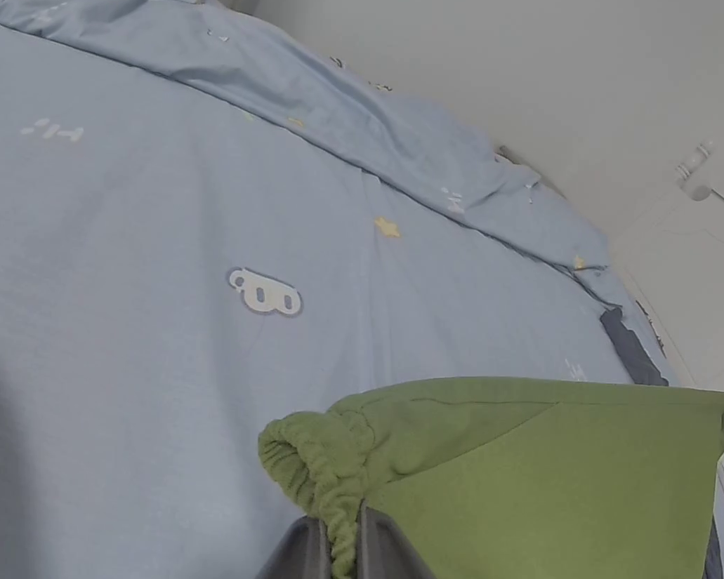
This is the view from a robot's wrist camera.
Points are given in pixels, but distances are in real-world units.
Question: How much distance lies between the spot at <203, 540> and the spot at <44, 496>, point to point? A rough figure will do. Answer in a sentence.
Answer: It comes to 7cm.

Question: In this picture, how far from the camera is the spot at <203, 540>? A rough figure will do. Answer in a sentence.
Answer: The depth is 12cm.

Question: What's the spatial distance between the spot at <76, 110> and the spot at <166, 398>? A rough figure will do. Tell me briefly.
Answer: About 29cm.

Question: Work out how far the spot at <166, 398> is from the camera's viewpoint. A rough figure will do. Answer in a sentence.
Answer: It's roughly 15cm from the lens.

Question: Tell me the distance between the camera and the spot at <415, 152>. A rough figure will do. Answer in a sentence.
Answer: It's roughly 51cm from the lens.

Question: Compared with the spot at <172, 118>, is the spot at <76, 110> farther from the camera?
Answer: no

